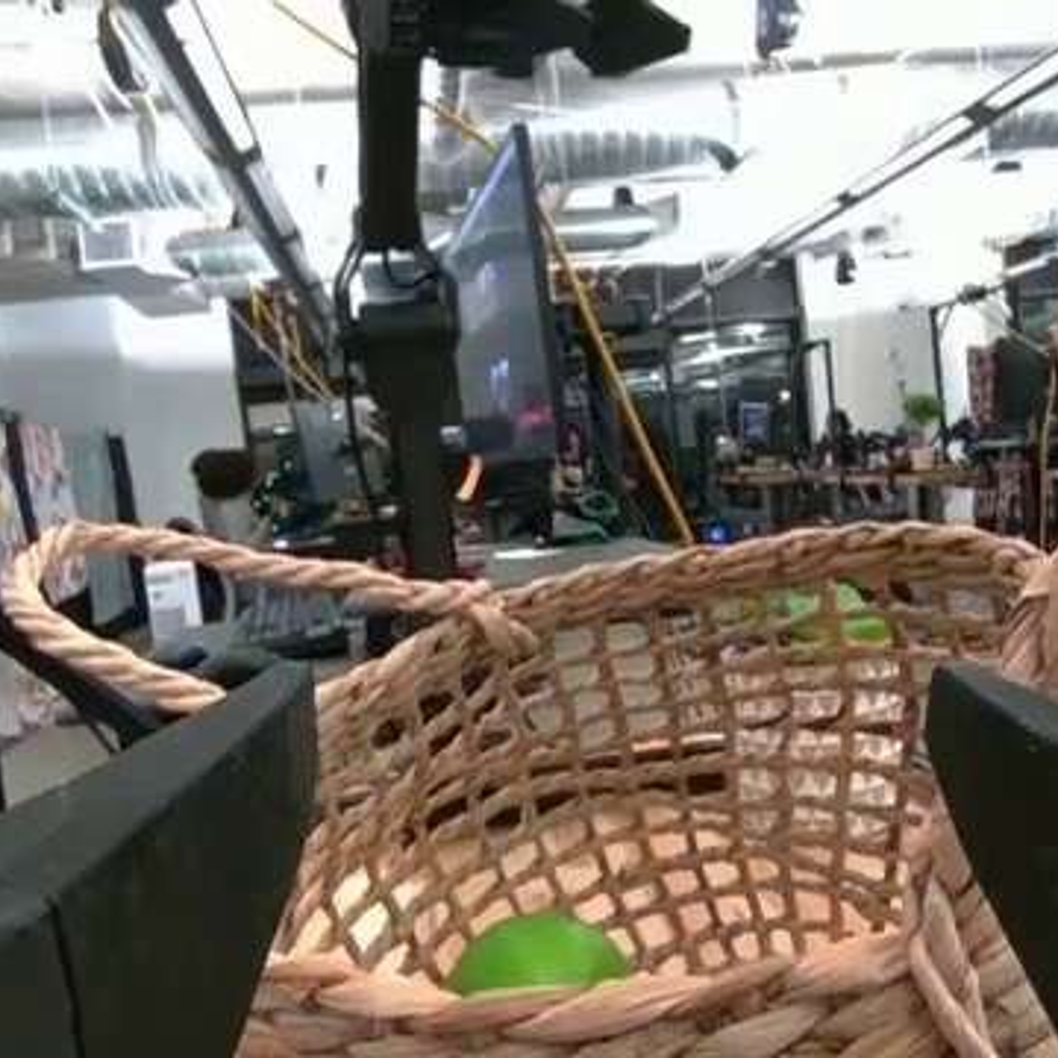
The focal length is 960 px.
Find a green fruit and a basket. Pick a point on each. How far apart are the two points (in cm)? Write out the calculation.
Green fruit: pixel (539, 950), depth ~ 37.5 cm
Basket: pixel (618, 715), depth ~ 40.5 cm
Gap across the image ~ 9.3 cm
Depth gap = 40.5 - 37.5 = 3.0 cm
Distance = sqrt(gap across the image**2 + depth gap**2) = sqrt(9.3**2 + 3.0**2) = 9.8 cm
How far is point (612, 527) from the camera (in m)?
1.597
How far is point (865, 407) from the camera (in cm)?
552.7
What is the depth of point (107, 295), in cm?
529.9
